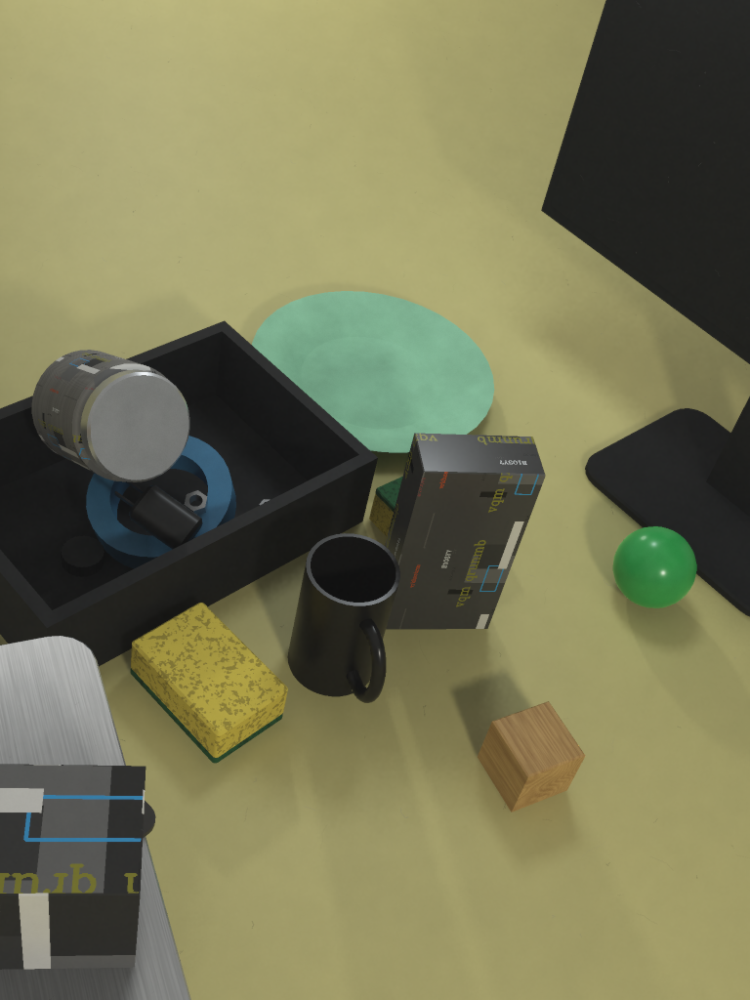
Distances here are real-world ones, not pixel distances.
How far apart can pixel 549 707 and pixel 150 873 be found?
0.34 m

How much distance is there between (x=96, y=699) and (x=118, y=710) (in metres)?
0.17

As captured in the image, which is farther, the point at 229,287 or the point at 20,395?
the point at 229,287

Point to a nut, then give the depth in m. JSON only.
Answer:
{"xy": [193, 497], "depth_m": 0.946}

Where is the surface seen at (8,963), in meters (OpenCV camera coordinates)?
(-0.173, 0.219, 0.586)

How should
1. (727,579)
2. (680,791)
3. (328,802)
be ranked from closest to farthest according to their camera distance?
(328,802) → (680,791) → (727,579)

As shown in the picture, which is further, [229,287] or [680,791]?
[229,287]

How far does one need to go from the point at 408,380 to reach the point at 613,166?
0.27m

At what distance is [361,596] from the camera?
0.92 metres

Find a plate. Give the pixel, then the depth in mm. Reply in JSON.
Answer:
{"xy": [380, 365], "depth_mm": 1179}

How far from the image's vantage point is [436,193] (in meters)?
1.42

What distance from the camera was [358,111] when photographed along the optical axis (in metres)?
1.52

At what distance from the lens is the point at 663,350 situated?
1.28m

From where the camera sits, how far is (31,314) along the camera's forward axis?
1.15 meters

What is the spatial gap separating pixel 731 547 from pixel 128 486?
51.7 centimetres

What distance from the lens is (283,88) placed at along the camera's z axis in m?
1.53

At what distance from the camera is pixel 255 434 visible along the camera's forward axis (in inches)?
42.72

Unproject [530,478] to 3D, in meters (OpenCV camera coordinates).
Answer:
(0.108, -0.015, 0.857)

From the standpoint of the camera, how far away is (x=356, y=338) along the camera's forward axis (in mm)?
1202
